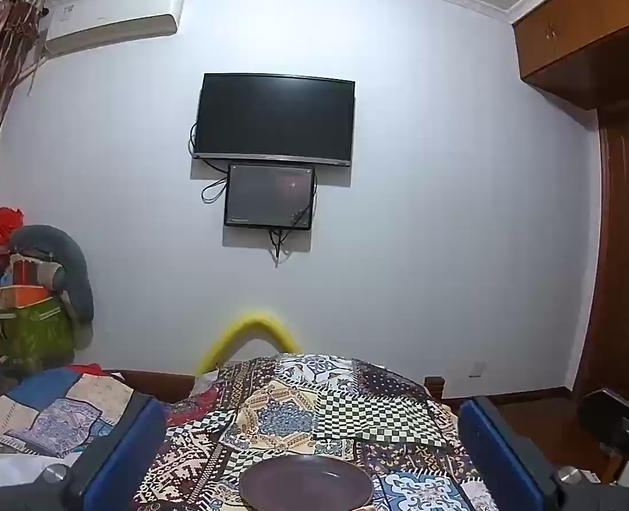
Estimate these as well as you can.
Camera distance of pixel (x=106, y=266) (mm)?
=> 1576
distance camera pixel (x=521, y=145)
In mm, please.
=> 1765
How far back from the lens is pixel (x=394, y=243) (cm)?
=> 173
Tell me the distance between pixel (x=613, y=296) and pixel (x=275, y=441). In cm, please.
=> 223
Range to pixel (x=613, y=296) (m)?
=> 1.63
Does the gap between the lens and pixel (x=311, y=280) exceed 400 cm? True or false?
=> false
